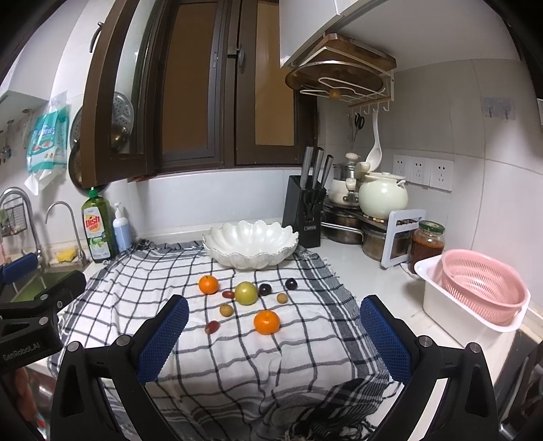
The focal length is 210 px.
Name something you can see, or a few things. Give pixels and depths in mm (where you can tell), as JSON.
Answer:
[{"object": "knife block", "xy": [305, 214], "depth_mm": 655}, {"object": "empty white scalloped bowl", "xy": [250, 243], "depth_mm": 700}, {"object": "green-yellow apple", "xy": [246, 292], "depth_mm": 402}, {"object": "checked cloth", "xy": [237, 366], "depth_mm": 262}, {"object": "jar", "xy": [426, 243], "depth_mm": 446}, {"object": "white tub", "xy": [452, 312]}]

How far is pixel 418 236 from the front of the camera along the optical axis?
47.3cm

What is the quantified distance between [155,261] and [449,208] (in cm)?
91.4

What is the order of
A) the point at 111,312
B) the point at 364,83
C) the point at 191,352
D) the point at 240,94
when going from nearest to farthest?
the point at 191,352 → the point at 111,312 → the point at 364,83 → the point at 240,94

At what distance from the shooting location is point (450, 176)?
0.431 m

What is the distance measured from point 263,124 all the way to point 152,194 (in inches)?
20.01

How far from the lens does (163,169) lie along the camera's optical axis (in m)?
0.744

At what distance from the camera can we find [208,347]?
0.967 ft

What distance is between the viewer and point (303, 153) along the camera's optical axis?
0.840 metres

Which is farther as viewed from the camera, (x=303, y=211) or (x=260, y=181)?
(x=260, y=181)

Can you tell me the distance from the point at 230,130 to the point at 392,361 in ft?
2.700

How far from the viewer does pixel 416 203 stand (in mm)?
576

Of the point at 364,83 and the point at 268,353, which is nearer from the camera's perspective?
the point at 268,353

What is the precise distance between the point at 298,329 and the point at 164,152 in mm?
814

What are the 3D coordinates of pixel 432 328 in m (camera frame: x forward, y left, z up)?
(0.297, -0.313, -0.188)

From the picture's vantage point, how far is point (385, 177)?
500 mm

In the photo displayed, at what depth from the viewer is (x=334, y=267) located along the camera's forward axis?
0.562 meters

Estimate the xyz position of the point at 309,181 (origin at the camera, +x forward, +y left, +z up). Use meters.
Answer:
(0.604, -0.103, 0.154)
